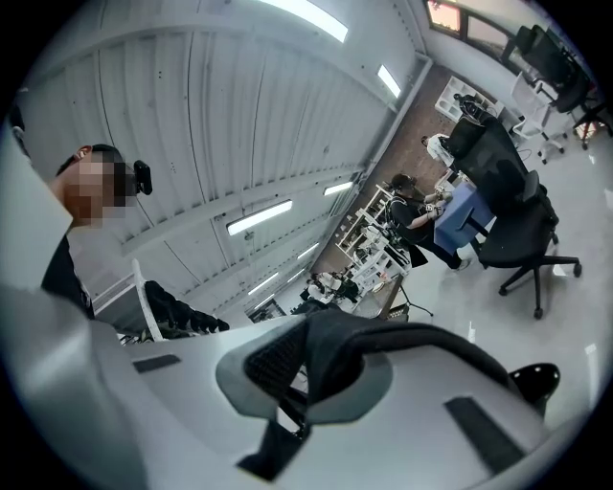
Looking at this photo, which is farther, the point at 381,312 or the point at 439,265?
the point at 439,265

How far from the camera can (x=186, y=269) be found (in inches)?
87.64

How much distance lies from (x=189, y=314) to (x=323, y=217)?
15.421 ft

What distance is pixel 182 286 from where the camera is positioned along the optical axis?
2411mm

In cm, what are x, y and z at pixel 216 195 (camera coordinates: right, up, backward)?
(-130.9, 71.0, -180.1)

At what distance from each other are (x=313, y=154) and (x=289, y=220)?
5.987 feet

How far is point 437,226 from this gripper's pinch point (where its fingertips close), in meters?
1.637

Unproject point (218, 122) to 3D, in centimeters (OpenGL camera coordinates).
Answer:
(-95.7, 131.6, -110.8)

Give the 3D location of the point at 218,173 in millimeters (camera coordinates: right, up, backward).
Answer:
(-1167, 933, -1588)

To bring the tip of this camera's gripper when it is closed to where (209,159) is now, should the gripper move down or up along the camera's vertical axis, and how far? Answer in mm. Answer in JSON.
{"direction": "up", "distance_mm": 1068}

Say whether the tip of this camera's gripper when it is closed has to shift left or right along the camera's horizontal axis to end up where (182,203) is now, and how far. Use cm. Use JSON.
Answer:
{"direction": "left", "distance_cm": 160.3}

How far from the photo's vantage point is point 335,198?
4.914m

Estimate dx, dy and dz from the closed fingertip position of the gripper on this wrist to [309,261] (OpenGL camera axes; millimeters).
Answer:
(47, -570, -5349)

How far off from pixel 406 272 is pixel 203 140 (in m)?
4.082

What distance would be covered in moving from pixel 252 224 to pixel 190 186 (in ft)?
3.518

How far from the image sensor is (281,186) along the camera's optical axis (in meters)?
2.425

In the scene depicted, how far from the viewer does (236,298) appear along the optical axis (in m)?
4.557

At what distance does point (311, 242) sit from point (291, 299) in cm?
223.0

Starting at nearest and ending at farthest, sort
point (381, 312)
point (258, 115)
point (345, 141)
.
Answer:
point (381, 312) < point (258, 115) < point (345, 141)

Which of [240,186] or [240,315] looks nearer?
[240,186]

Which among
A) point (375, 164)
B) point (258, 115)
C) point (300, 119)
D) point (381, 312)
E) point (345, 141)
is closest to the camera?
point (381, 312)

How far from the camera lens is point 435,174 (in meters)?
2.945

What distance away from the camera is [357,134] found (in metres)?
2.924

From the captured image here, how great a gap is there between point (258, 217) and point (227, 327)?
193.8 cm

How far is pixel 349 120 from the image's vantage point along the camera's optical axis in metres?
2.386

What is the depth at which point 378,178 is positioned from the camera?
420.9cm
